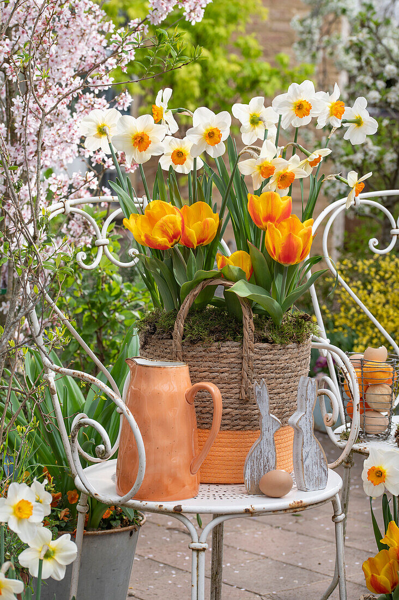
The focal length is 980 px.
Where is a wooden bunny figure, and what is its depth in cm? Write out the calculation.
Pixel: (307, 440)
Opposite edges: (302, 376), (310, 491)
Apparent size = sqrt((310 - 302)^2 + (491 - 376)^2) = 115 px
Real size: about 20.4 cm
Depth = focal length * real size / apparent size = 980 * 20.4 / 115 = 173.8 cm
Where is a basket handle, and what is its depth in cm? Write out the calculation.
Pixel: (245, 329)
Opposite edges: (188, 293), (252, 371)
Apparent size = sqrt((252 - 188)^2 + (371 - 293)^2) = 101 px
Real size: about 17.9 cm
Depth = focal length * real size / apparent size = 980 * 17.9 / 101 = 173.7 cm
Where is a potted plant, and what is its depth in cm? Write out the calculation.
Pixel: (255, 258)
Opposite edges: (231, 480), (234, 105)
Apparent size = sqrt((234 - 231)^2 + (480 - 105)^2) = 375 px
Real size: about 67.7 cm
Depth = focal length * real size / apparent size = 980 * 67.7 / 375 = 176.9 cm
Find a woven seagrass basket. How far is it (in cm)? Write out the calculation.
Pixel: (236, 389)
Opposite edges: (200, 284), (277, 468)
Apparent size = sqrt((277 - 200)^2 + (468 - 284)^2) = 199 px
Real size: about 35.8 cm
Depth = focal length * real size / apparent size = 980 * 35.8 / 199 = 176.3 cm
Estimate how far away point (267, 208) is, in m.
1.719
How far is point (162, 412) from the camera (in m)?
1.657
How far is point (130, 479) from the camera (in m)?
1.667
